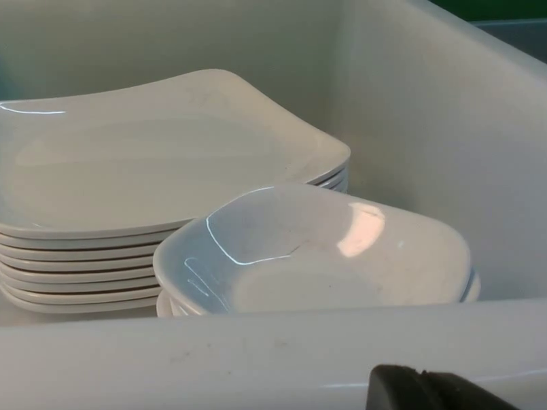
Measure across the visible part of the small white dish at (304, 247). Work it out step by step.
True size ≈ 12.8 cm
Edges: (155, 253), (464, 240)
Size in the image = √((464 - 155)² + (253 - 240)²) = 309 px
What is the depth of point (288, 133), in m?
0.433
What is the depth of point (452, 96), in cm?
35.8
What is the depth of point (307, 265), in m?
0.291
